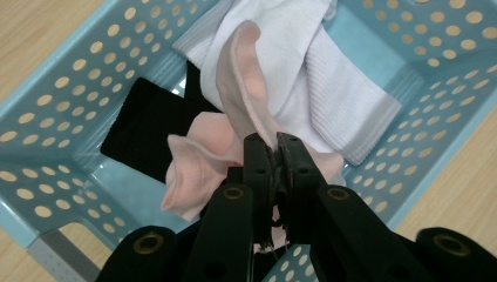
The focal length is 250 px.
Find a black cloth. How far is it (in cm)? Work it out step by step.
Location: (157, 114)
Edge pixels: (124, 164), (197, 69)
Apparent size = √((197 − 124)² + (164 − 69)²) = 120 px
Actual size ≈ 10.1 cm
Distance from the camera = focal length × actual size ÷ apparent size = 250 × 10.1 ÷ 120 = 21.0 cm
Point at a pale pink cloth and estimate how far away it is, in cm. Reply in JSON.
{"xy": [208, 150], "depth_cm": 18.2}
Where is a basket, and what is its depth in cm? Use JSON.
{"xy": [430, 38], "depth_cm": 20.2}
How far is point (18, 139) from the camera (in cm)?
15.9
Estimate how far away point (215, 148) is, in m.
0.189
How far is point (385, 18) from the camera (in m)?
0.216
